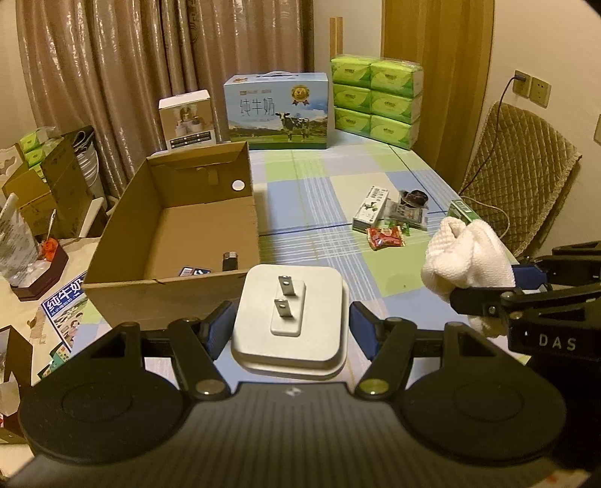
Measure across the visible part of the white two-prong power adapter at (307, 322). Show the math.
True size ≈ 5.7 cm
Opposite edges: (236, 317), (347, 325)
Apparent size = √((347 − 236)² + (325 − 317)²) = 111 px
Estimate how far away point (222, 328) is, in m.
0.120
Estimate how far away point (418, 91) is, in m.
0.655
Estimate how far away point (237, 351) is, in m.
0.126
